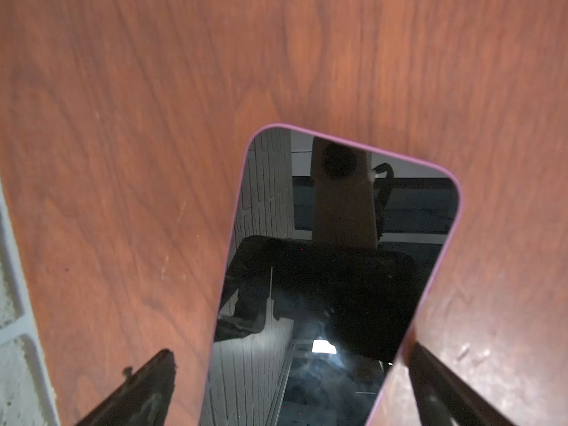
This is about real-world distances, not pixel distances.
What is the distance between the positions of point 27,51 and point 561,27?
0.192 metres

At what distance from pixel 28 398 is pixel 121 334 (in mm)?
92

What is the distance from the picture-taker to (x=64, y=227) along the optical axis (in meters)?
0.122

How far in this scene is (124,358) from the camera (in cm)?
13.0

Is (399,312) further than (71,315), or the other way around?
(71,315)

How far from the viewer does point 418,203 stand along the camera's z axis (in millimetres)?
83

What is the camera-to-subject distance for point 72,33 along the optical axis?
0.100 m

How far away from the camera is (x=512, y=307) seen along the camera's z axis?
0.277ft

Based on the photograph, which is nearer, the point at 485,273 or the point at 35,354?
the point at 485,273

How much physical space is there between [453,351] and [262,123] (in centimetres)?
11.1

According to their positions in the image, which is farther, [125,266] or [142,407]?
[125,266]

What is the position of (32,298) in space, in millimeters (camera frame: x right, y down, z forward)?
(-140, 45, 137)

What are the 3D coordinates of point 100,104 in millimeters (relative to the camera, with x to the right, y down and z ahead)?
(-76, -42, 104)

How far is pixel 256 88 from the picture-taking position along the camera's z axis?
8.7 centimetres

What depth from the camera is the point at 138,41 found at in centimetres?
9.5

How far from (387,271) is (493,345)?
1.95 inches

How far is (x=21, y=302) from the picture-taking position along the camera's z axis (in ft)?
0.456
